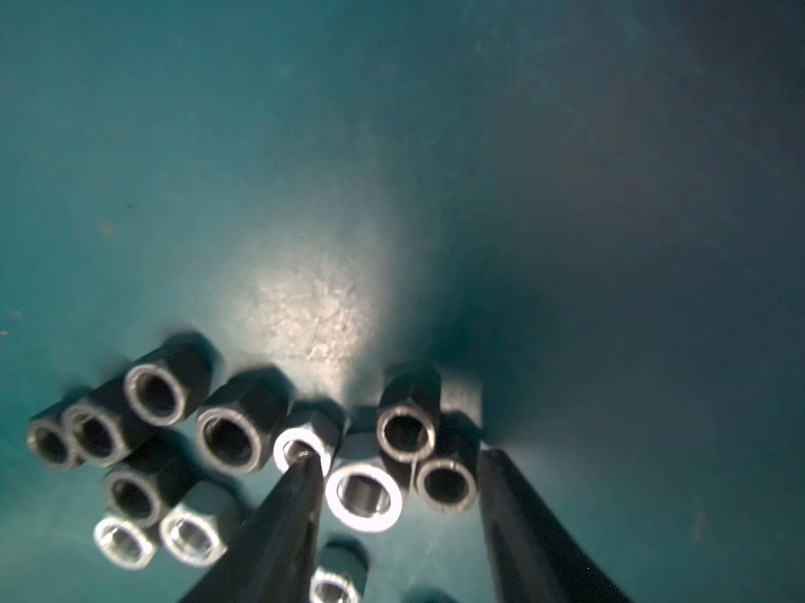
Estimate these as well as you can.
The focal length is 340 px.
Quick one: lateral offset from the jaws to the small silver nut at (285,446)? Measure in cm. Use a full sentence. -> The arm's lateral step to align the jaws with the small silver nut at (285,446) is 3.8 cm to the left.
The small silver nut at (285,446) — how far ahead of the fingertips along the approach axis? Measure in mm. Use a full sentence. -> Only counting the approach direction, the small silver nut at (285,446) is forward of the fingertip plane by 12 mm.
